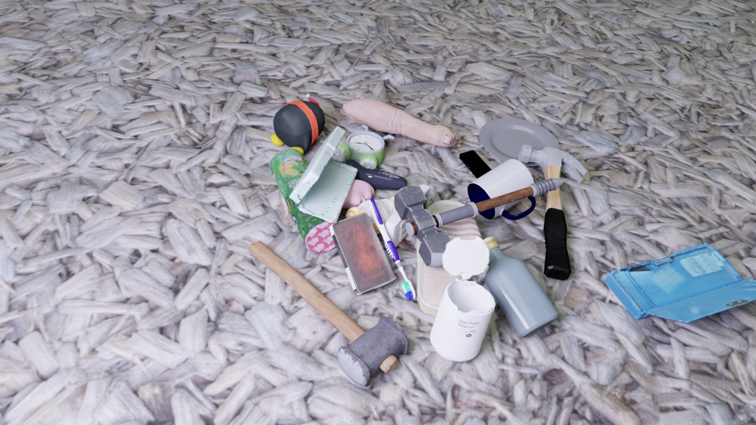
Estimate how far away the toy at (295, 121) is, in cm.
112.8
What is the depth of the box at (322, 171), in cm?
93.7
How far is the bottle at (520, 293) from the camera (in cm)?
86.3
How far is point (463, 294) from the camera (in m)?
0.751
